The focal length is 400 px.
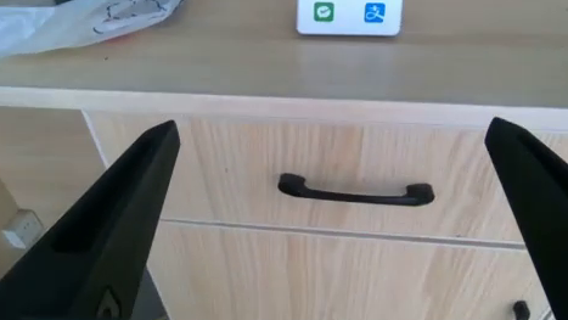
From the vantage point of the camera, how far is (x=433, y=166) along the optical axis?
317mm

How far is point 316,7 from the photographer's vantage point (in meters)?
0.349

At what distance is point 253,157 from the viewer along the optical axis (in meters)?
0.329

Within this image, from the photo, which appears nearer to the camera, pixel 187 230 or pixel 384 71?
pixel 384 71

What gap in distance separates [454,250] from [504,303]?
4.71 inches

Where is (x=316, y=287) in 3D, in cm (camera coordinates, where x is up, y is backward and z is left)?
(-14.1, -44.1, -3.7)

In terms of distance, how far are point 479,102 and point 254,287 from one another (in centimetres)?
30.3

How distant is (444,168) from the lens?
1.045 ft

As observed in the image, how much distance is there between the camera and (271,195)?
357mm

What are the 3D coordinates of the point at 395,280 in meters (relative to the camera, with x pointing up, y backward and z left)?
(-0.128, -0.421, -0.120)

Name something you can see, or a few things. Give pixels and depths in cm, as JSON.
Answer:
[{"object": "black handle", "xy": [356, 197], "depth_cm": 32.8}]

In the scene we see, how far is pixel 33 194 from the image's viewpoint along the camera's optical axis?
3.537ft

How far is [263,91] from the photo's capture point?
310 mm

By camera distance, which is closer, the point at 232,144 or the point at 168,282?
the point at 232,144

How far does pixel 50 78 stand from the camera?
337 mm

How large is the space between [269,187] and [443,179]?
5.83 inches

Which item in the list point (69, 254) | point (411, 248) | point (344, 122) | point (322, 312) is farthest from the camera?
point (322, 312)

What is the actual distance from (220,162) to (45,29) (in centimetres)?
16.0
